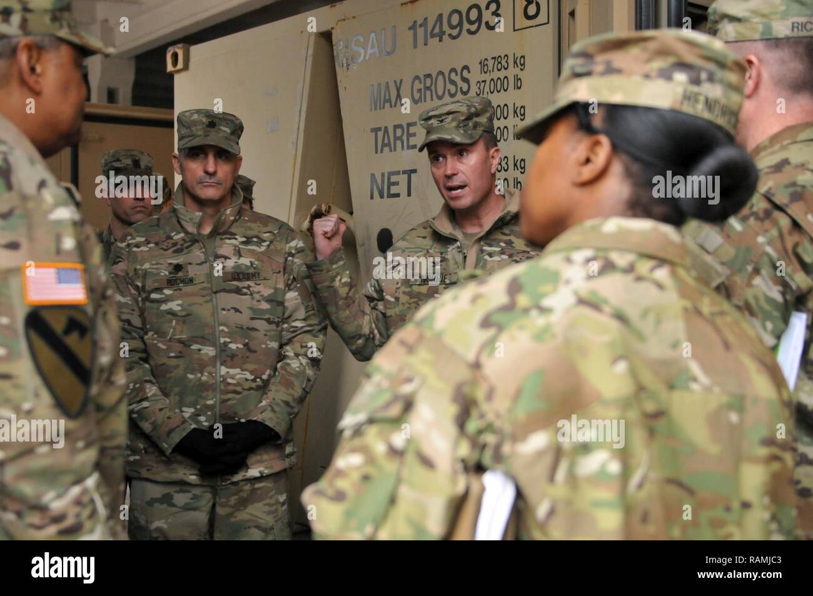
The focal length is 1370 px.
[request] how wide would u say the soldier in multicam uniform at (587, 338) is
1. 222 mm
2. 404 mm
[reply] 2
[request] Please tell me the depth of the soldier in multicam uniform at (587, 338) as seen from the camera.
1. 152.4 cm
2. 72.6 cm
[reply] 1
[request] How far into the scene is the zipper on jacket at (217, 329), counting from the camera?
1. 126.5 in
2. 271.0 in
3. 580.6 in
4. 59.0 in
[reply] 1
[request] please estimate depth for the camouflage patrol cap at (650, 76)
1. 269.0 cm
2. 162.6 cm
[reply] 2
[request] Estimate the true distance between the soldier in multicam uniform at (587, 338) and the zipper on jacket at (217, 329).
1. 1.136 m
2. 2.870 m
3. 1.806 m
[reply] 3
